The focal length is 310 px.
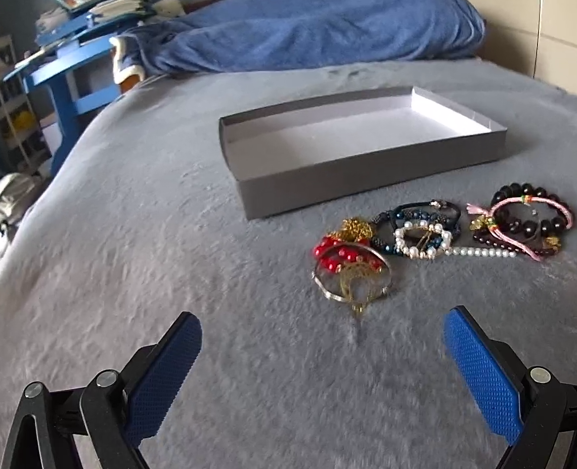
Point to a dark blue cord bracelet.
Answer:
(417, 214)

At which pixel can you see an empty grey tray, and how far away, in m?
(375, 176), 0.244 m

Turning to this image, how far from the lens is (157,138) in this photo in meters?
0.446

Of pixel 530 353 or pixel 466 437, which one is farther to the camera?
pixel 530 353

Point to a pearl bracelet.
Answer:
(423,242)

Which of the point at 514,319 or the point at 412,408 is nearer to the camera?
the point at 412,408

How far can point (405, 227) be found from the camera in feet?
0.659

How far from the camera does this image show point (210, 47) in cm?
87.6

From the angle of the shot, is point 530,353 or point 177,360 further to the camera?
point 530,353

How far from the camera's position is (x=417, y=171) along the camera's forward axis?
25.3 cm

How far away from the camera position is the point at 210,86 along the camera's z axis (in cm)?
72.1

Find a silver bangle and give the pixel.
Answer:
(350, 265)

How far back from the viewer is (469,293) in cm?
15.5

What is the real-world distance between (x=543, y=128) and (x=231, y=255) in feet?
1.654

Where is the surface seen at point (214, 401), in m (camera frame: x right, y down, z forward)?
(-0.038, 0.081, 0.130)

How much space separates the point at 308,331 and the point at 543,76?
5.726 feet

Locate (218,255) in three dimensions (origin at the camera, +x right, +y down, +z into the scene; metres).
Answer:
(-0.051, 0.015, 0.217)

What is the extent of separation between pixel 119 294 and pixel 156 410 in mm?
149

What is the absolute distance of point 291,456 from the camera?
0.105m

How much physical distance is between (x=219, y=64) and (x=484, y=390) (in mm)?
1076

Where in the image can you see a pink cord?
[532, 218]

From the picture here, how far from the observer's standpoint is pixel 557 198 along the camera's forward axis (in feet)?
0.653
